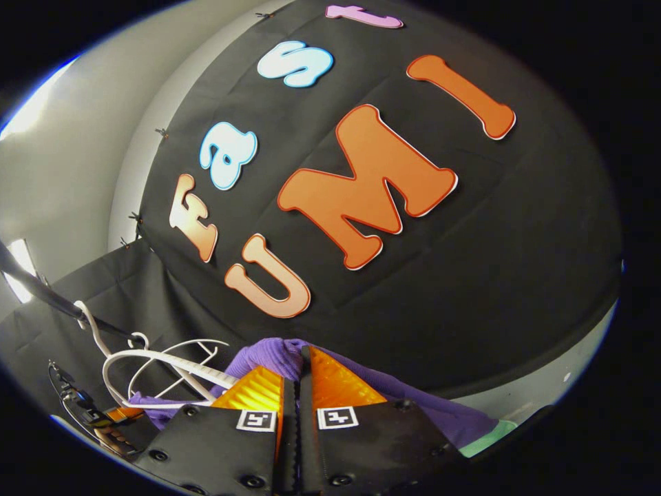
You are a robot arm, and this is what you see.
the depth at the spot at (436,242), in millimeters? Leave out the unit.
470
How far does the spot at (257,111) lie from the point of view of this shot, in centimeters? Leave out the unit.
51.9
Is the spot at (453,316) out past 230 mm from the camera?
yes
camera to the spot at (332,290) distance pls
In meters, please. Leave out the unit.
0.607
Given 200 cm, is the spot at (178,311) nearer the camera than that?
yes
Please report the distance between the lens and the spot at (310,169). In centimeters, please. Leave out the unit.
51.7
